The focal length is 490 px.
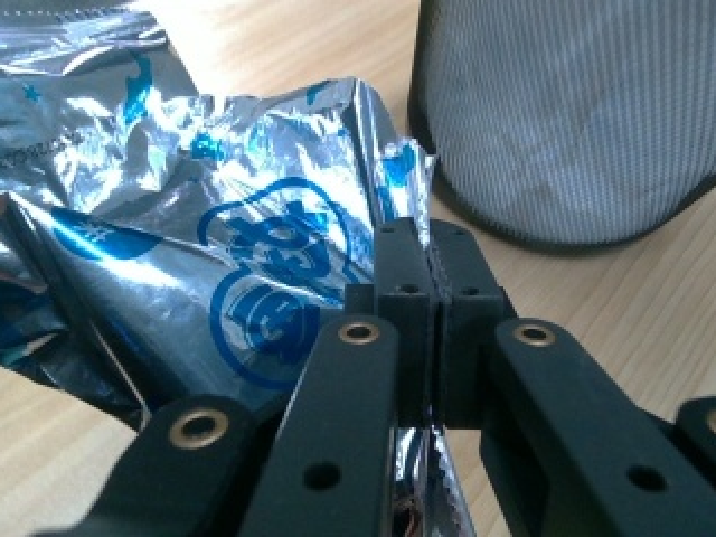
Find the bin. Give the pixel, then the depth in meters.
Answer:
(629, 110), 0.193 meters

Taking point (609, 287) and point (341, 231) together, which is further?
point (609, 287)

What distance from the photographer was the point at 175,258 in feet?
0.37

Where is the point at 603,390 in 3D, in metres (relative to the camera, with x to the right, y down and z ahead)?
(0.033, 0.016, 0.062)

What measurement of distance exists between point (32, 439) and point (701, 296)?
365 mm

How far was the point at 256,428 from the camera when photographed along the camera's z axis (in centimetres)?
6.2

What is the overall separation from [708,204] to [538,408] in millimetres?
343

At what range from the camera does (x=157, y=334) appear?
0.355 ft

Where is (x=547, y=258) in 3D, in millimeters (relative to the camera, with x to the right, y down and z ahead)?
(115, -6, 287)

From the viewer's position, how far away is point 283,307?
0.12 metres

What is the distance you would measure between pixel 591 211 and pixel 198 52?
0.922 ft

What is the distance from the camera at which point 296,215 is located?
0.441 feet

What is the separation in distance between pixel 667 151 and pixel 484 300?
0.582 ft

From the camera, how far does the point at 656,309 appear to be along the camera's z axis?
0.28m

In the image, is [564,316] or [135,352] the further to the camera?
[564,316]

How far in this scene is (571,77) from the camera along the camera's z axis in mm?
193

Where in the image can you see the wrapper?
(191, 258)

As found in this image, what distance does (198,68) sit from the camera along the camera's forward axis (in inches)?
13.32

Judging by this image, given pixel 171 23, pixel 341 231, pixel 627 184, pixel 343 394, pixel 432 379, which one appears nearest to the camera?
pixel 343 394
